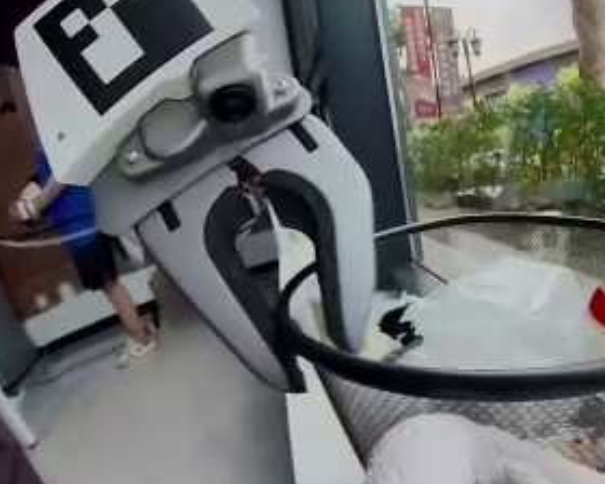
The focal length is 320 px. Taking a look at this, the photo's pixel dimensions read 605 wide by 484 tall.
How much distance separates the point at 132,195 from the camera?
0.145 m

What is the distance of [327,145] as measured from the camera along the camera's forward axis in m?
0.149

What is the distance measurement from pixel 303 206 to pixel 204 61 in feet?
0.239

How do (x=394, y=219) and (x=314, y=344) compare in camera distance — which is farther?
(x=394, y=219)

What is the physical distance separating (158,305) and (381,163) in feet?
7.055

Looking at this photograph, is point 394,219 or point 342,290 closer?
point 342,290

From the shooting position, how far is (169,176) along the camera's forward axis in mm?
144

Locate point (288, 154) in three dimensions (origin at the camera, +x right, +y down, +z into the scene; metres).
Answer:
(-0.007, -0.038, 0.149)

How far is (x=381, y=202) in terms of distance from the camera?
702mm

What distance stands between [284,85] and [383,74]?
1.948 feet

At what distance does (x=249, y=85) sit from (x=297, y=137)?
0.118ft

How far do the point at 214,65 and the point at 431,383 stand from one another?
13.2 cm

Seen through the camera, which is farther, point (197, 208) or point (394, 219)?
point (394, 219)

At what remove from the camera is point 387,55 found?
2.077ft

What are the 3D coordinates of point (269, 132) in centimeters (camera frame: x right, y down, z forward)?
(-1.5, -4.6, 14.8)

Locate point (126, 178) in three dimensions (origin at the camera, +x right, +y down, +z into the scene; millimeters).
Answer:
(-74, -28, 144)

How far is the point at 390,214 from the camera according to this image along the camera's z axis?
27.75 inches

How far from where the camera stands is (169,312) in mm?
2348

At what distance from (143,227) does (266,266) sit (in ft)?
7.535

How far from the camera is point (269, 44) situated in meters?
1.429

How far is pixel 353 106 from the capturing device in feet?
2.174
